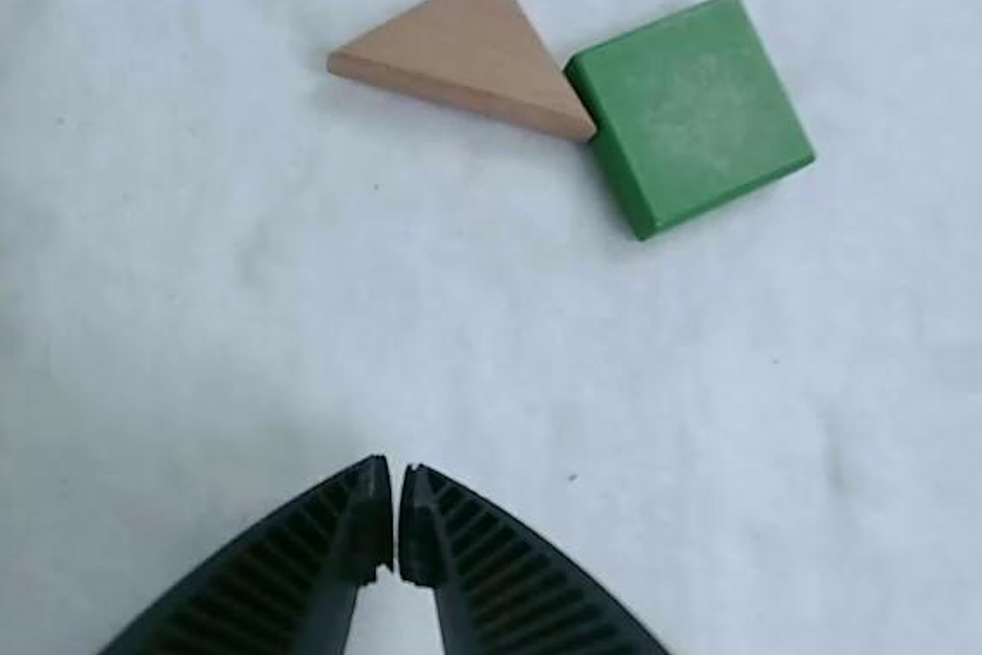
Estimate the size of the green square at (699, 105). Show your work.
True span ~ 3.5 cm
Endpoints: (597, 153), (774, 71)
Span in the image = sqrt((774 - 597)**2 + (153 - 71)**2) = 195 px
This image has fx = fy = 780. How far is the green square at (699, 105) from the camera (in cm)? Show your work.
Distance = focal length * true span / span in the image = 780 * 3.5 / 195 = 14.0 cm
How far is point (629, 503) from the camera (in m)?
0.142
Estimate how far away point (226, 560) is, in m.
0.101
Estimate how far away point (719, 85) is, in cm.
14.1
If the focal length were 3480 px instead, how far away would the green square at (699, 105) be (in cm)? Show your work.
Distance = focal length * true span / span in the image = 3480 * 3.5 / 195 = 62.5 cm
